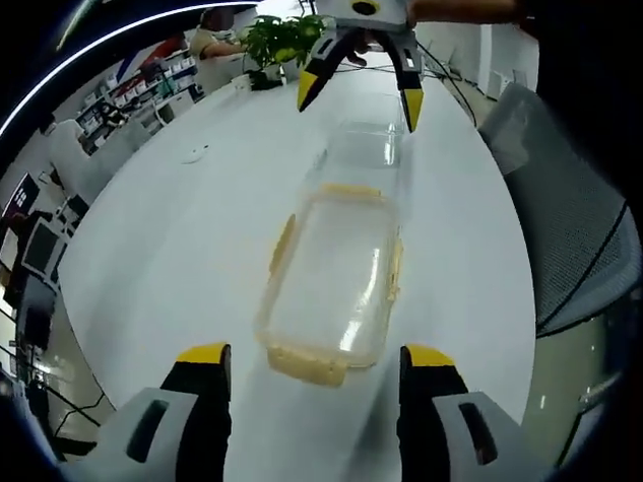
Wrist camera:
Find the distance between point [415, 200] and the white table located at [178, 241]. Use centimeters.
30.9
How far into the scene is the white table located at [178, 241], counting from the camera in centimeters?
24.6
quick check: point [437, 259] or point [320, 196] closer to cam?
point [437, 259]
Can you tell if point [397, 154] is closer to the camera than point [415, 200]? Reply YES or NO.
NO
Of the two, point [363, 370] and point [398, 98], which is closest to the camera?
point [363, 370]
